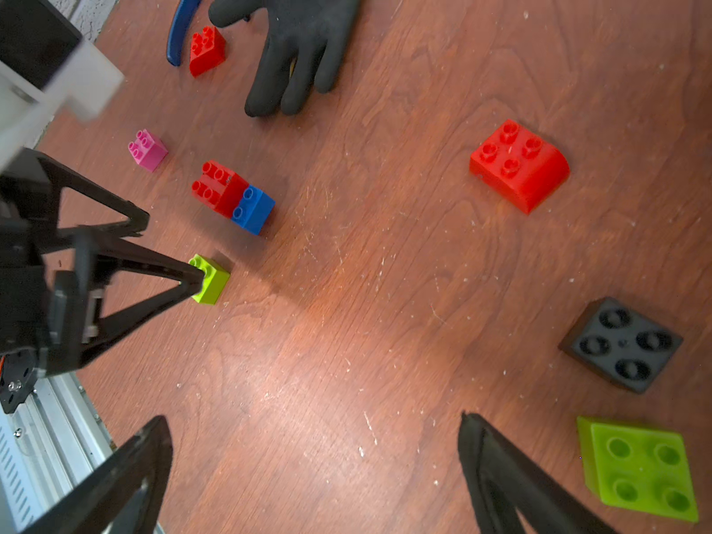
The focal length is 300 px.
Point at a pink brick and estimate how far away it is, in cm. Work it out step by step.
Position in the image: (148, 150)
Edge pixels: (133, 140), (161, 161)
Apparent span = √((161 − 133)² + (161 − 140)²) = 35 px
Real span ≈ 4.0 cm
Distance from the camera = focal length × real span / apparent span = 300 × 4.0 / 35 = 34.3 cm
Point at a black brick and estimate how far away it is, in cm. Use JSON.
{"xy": [621, 345], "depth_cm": 14.8}
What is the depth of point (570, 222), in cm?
18.0
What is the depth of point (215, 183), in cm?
23.2
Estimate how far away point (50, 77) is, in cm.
14.5
